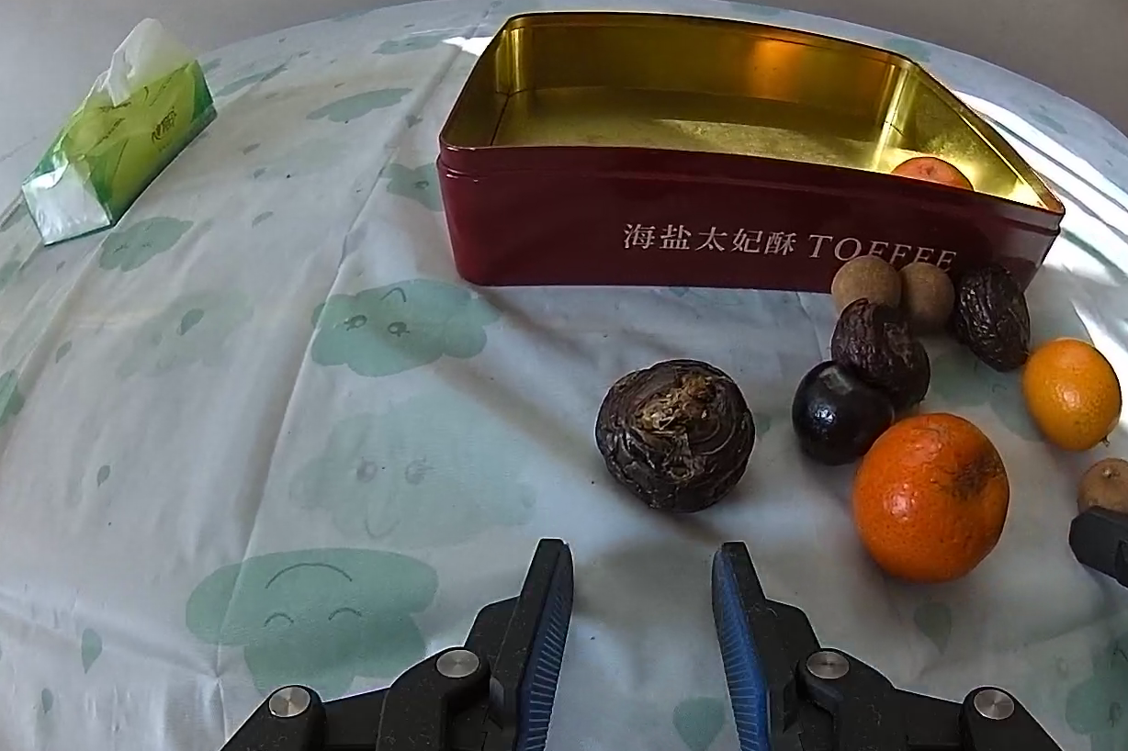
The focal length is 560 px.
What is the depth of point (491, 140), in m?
0.241
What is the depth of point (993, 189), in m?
0.214
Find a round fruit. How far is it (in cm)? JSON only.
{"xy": [842, 411], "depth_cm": 13.8}
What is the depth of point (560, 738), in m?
0.103
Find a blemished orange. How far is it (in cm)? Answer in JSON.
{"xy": [929, 502], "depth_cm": 11.0}
